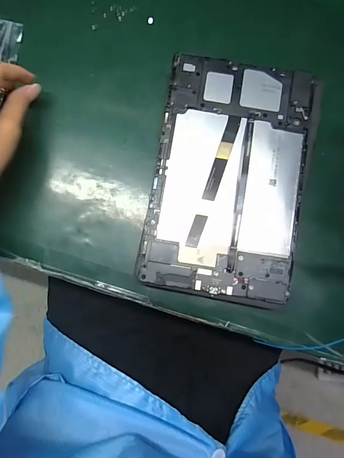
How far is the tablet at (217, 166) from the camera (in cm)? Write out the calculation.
Endpoints: (247, 65), (209, 297)
Real size ≈ 23.9 cm
Apparent size = √((247 − 209)² + (297 − 65)²) = 235 px
Focal length ≈ 320 px
Depth = focal length × real size ÷ apparent size = 320 × 23.9 ÷ 235 = 32.5 cm
